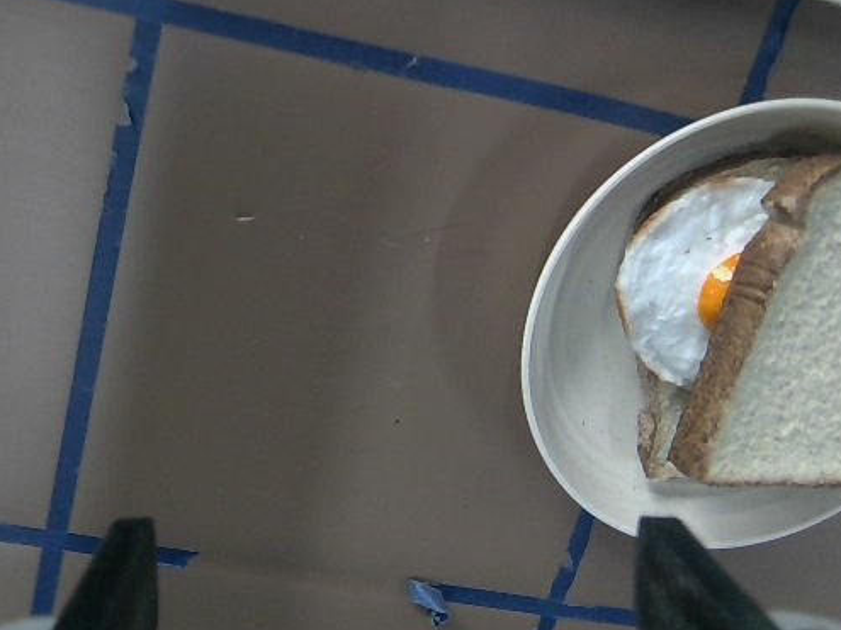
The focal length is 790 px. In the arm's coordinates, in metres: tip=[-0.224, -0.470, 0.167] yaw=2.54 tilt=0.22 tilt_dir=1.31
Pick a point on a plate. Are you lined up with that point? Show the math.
Plate: pixel (581, 381)
Going straight down, the gripper lands at: (325, 267)
Error right in the image ≈ 0.111 m
Error up in the image ≈ -0.055 m
Image right, in the arm's axes = (cos(yaw), sin(yaw)) = (cos(2.54), sin(2.54)) = (-0.824, 0.566)
Image up, in the arm's axes = (-sin(yaw), cos(yaw)) = (-0.566, -0.824)
Move = error right × image right + error up × image up = 0.111 × (-0.824, 0.566) + (-0.055) × (-0.566, -0.824) = (-0.060, 0.108) m
Goal = tip + move = (-0.224, -0.470) + (-0.060, 0.108) = (-0.284, -0.362) m
Length of the move = √((-0.060)² + 0.108²) = 0.124 m
Lined up (within 0.02 m)? 0.124 ≥ 0.02, so no
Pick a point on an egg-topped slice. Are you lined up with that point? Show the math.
Egg-topped slice: pixel (680, 260)
Going straight down, the gripper lands at: (325, 267)
Error right in the image ≈ 0.139 m
Error up in the image ≈ 0.007 m
Image right, in the arm's axes = (cos(yaw), sin(yaw)) = (cos(2.54), sin(2.54)) = (-0.824, 0.566)
Image up, in the arm's axes = (-sin(yaw), cos(yaw)) = (-0.566, -0.824)
Move = error right × image right + error up × image up = 0.139 × (-0.824, 0.566) + 0.007 × (-0.566, -0.824) = (-0.118, 0.073) m
Goal = tip + move = (-0.224, -0.470) + (-0.118, 0.073) = (-0.342, -0.397) m
Length of the move = √((-0.118)² + 0.073²) = 0.139 m
Lined up (within 0.02 m)? 0.139 ≥ 0.02, so no
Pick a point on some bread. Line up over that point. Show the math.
Bread: pixel (773, 415)
Going straight down, the gripper lands at: (325, 267)
Error right in the image ≈ 0.174 m
Error up in the image ≈ -0.053 m
Image right, in the arm's axes = (cos(yaw), sin(yaw)) = (cos(2.54), sin(2.54)) = (-0.824, 0.566)
Image up, in the arm's axes = (-sin(yaw), cos(yaw)) = (-0.566, -0.824)
Move = error right × image right + error up × image up = 0.174 × (-0.824, 0.566) + (-0.053) × (-0.566, -0.824) = (-0.113, 0.142) m
Goal = tip + move = (-0.224, -0.470) + (-0.113, 0.142) = (-0.337, -0.328) m
Length of the move = √((-0.113)² + 0.142²) = 0.181 m
Lined up already (within 0.02 m)? 0.181 ≥ 0.02, so no
